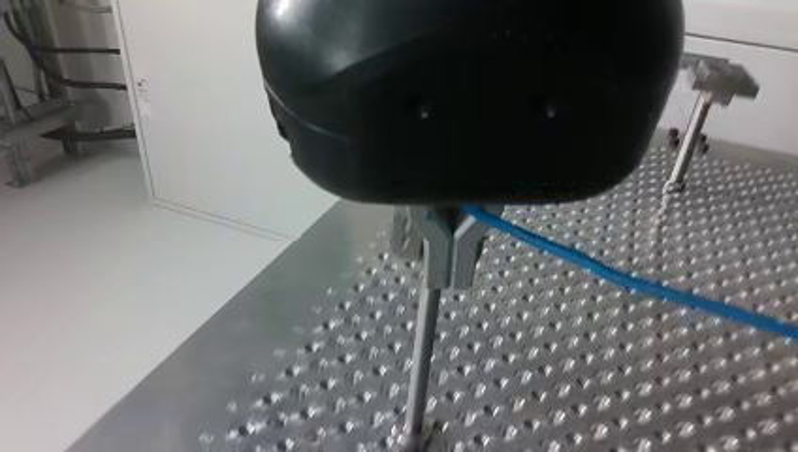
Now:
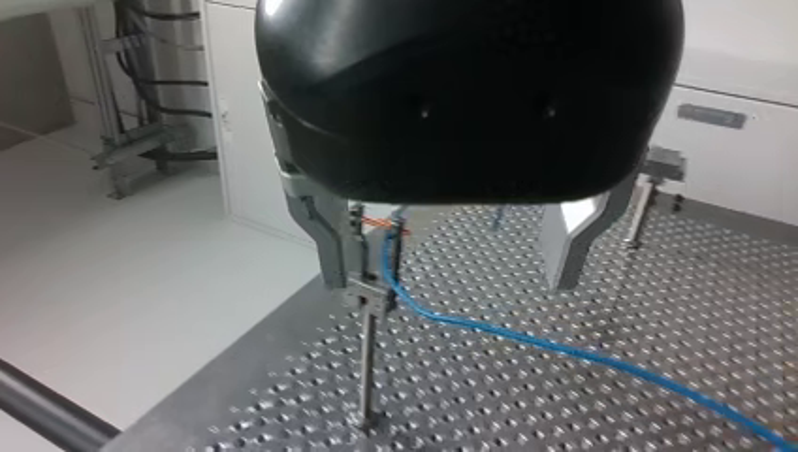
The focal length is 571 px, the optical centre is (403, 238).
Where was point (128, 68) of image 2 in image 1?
[20, 34]
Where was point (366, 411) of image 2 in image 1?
[415, 426]
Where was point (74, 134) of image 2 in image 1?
out of view
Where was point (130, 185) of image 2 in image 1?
[34, 170]
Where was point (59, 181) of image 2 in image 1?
out of view
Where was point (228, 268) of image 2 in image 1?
[157, 258]
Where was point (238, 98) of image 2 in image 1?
[157, 63]
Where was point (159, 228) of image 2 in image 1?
[70, 218]
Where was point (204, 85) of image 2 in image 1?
[115, 53]
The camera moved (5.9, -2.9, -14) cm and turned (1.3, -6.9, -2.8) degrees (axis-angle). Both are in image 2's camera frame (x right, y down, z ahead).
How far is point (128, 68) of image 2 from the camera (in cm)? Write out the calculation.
In image 1: (20, 34)
Lens distortion: small
Corrected for the turn = (20, 34) rotated by (-1.3, 6.9, 2.8) degrees = (124, 46)
Shift in y = 46 - 68 = -22 px
Pixels from centre = 46 - 238 = -192 px
Depth = (focal length * move down - pixels from centre * move ahead) / shift = (571 * (-2.9) - (-192) * (-14)) / (-22) = (-1655.9 - 2688) / (-22) = -4343.9 / (-22) = 197.4 cm
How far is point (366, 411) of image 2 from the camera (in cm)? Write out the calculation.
In image 1: (415, 426)
Lens distortion: small
Corrected for the turn = (415, 426) rotated by (-1.3, 6.9, 2.8) degrees = (475, 444)
Shift in x = 475 - 366 = 109 px
Pixels from centre = 475 - 403 = 72 px
Depth = (focal length * move right - pixels from centre * move ahead) / shift = (571 * 5.9 - 72 * (-14)) / 109 = (3368.9 - (-1008)) / 109 = 4376.9 / 109 = 40.2 cm
